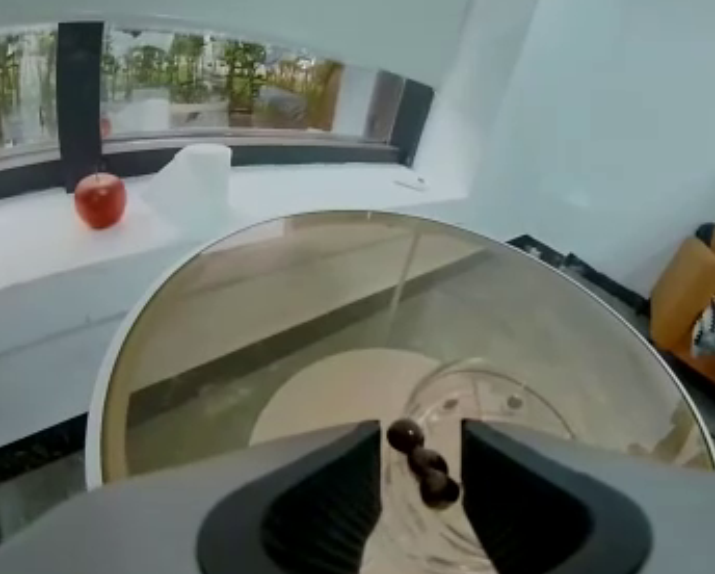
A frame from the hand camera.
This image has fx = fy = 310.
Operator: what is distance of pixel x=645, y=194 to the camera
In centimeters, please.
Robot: Looking through the camera, pixel x=645, y=194 is about 115.0 cm away.
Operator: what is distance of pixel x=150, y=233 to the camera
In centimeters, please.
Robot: Looking through the camera, pixel x=150, y=233 is about 42.8 cm away.
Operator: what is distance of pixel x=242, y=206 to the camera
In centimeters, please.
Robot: Looking through the camera, pixel x=242, y=206 is about 55.2 cm away.
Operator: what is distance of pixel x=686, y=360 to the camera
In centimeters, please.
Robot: Looking through the camera, pixel x=686, y=360 is about 77.3 cm away.
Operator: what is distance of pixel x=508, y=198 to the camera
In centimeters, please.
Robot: Looking through the camera, pixel x=508, y=198 is about 113.2 cm away.
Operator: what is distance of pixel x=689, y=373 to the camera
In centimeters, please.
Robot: Looking through the camera, pixel x=689, y=373 is about 90.3 cm away.
